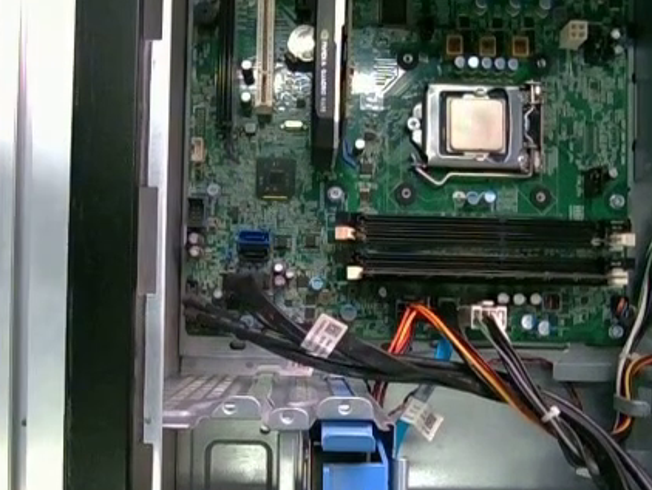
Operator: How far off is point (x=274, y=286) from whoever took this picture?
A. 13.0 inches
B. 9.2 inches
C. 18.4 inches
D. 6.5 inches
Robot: A.
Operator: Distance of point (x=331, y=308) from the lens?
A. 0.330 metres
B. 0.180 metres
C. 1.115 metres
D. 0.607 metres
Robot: A.
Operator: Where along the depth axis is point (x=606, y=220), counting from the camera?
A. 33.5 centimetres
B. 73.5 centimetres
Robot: A.
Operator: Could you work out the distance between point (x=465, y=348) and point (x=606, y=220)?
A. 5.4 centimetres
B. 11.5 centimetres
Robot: B.
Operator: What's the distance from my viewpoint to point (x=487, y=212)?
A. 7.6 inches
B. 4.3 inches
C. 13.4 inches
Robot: C.
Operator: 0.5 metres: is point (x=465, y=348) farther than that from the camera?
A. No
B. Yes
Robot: A.
